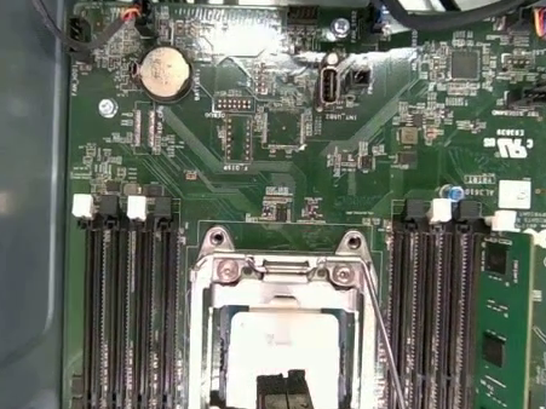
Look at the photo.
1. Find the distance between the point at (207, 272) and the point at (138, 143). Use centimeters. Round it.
approx 6 centimetres
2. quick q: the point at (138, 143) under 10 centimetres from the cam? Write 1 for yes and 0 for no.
0
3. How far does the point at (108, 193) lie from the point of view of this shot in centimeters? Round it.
Maybe 19 centimetres.
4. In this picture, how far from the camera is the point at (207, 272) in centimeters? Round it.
That's 19 centimetres.
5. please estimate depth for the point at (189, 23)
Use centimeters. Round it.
Its depth is about 19 centimetres.
